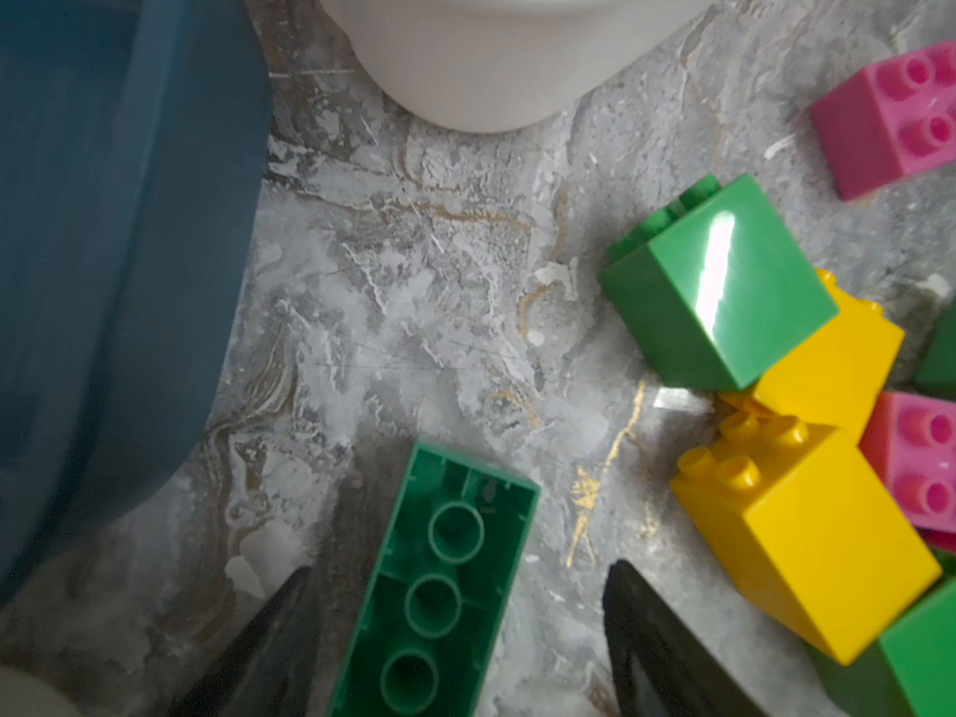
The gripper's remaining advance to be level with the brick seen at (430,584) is 0.4 inches.
